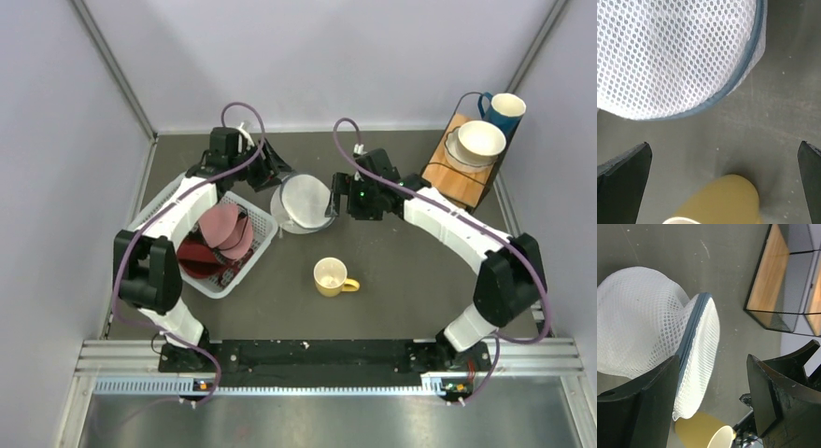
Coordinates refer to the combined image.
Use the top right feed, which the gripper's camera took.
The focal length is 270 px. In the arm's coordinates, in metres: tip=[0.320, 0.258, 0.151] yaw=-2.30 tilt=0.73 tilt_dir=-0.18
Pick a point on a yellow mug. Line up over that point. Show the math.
Yellow mug: at (711, 219)
Spot straight below the gripper: (783, 100)
Error right in the picture ≈ -0.038 m
Error up in the picture ≈ -0.094 m
Picture right, in the arm's axes = (cos(yaw), sin(yaw)) = (cos(-2.30), sin(-2.30)) = (-0.666, -0.746)
Picture up, in the arm's axes = (-sin(yaw), cos(yaw)) = (0.746, -0.666)
Move = error right × picture right + error up × picture up = -0.038 × (-0.666, -0.746) + (-0.094) × (0.746, -0.666) = (-0.045, 0.091) m
Goal = tip + move = (0.320, 0.258) + (-0.045, 0.091) = (0.275, 0.349) m
Length of the move = √((-0.045)² + 0.091²) = 0.102 m
Already lined up (within 0.02 m)? 0.102 ≥ 0.02, so no
